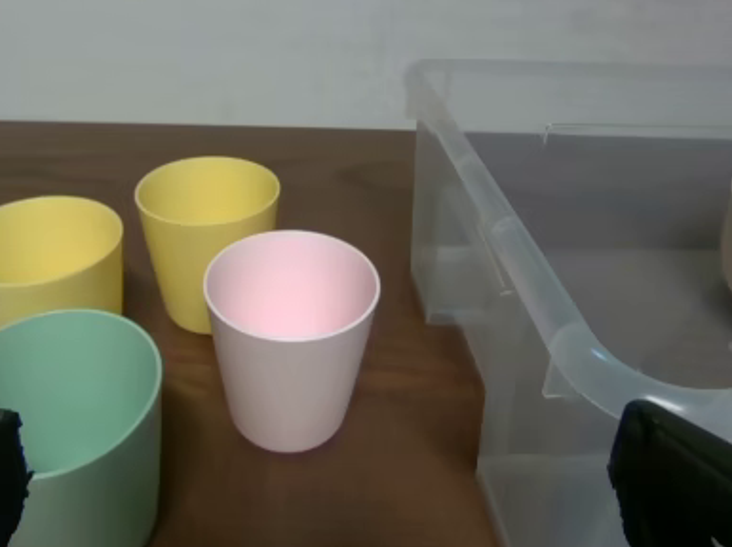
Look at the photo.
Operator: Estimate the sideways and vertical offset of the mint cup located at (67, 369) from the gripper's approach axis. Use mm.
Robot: left by 97mm, down by 94mm
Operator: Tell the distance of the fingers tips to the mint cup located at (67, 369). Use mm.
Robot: ~187mm
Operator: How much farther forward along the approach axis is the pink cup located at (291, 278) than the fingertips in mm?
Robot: ~189mm
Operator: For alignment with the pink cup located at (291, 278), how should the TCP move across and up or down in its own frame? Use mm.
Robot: left by 7mm, down by 87mm
